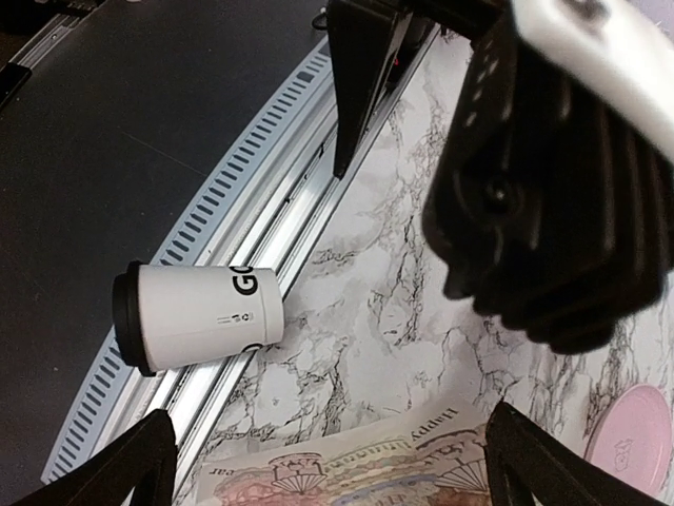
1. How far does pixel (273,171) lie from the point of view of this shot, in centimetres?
35.9
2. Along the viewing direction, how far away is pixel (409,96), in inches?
16.3
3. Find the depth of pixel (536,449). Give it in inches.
2.6
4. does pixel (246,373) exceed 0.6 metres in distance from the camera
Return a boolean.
False
